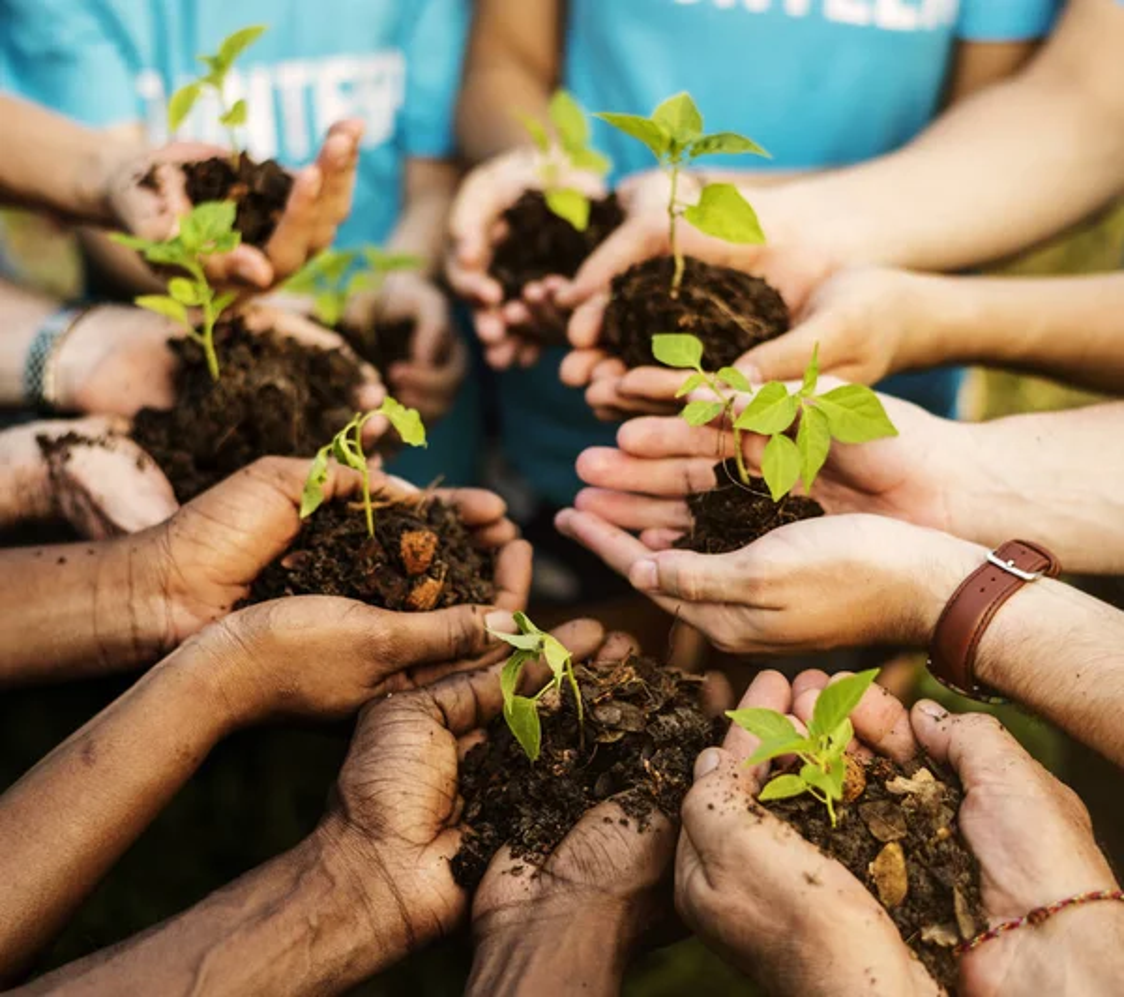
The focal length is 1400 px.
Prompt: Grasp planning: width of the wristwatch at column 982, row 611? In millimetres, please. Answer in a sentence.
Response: Width-wise, the wristwatch at column 982, row 611 comes in at 19 millimeters.

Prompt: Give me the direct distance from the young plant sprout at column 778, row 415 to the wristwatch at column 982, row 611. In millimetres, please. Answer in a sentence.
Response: A string stretched from the young plant sprout at column 778, row 415 to the wristwatch at column 982, row 611 would measure 112 millimeters.

